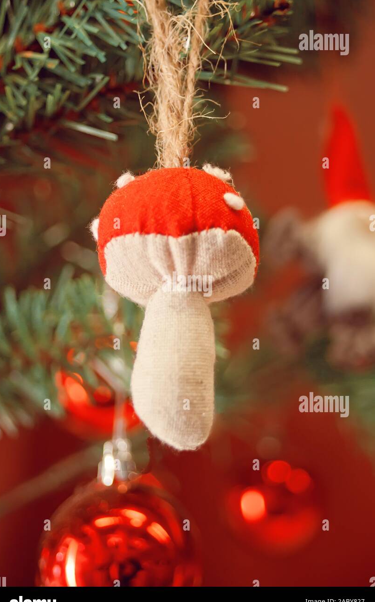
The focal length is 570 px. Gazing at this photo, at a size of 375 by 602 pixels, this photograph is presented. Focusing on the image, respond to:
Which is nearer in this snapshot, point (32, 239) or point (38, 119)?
point (38, 119)

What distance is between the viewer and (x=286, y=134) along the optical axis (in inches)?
31.4

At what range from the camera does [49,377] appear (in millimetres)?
356

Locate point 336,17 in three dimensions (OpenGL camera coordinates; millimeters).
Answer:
(112, 213, -429)

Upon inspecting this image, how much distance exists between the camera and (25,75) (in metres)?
0.33

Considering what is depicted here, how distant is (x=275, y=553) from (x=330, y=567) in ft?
0.25

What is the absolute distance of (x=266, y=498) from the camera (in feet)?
1.89

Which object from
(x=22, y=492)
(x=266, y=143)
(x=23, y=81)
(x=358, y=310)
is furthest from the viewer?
(x=266, y=143)

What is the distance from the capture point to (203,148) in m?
0.44

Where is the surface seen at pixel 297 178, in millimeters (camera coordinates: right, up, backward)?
(153, 170, -790)

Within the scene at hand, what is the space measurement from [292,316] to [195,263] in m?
0.25

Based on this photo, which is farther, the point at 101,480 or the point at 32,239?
the point at 32,239

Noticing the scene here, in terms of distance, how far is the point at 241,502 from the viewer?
588 mm

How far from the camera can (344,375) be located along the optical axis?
1.41 feet

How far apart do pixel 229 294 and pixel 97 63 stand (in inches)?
7.6

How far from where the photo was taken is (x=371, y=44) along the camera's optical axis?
788 millimetres

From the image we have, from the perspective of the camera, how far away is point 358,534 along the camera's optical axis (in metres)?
0.75

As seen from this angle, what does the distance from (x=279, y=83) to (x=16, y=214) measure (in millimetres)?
248

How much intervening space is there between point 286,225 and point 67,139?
6.8 inches

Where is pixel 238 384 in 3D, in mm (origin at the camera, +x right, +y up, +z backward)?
(39, -64, -434)

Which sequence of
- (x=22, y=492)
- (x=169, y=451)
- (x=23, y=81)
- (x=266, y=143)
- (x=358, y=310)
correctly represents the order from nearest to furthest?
1. (x=23, y=81)
2. (x=358, y=310)
3. (x=22, y=492)
4. (x=169, y=451)
5. (x=266, y=143)

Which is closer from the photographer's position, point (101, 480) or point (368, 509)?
point (101, 480)

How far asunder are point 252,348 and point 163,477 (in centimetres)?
33
